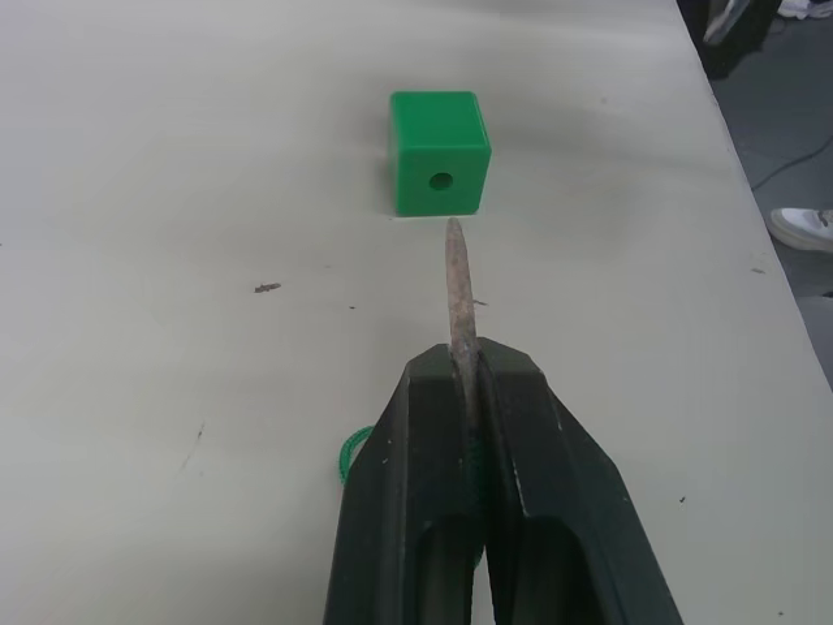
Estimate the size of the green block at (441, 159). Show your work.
Actual size: about 3.9 cm
Edge pixels: (440, 91), (443, 215)
Apparent size = sqrt((443 - 440)^2 + (215 - 91)^2) = 124 px
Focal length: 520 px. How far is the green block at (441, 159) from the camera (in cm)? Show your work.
Depth = focal length * actual size / apparent size = 520 * 3.9 / 124 = 16.4 cm
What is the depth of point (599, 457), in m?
0.07
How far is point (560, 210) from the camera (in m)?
0.18
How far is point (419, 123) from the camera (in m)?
0.16
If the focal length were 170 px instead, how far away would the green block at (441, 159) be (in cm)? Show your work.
Depth = focal length * actual size / apparent size = 170 * 3.9 / 124 = 5.3 cm
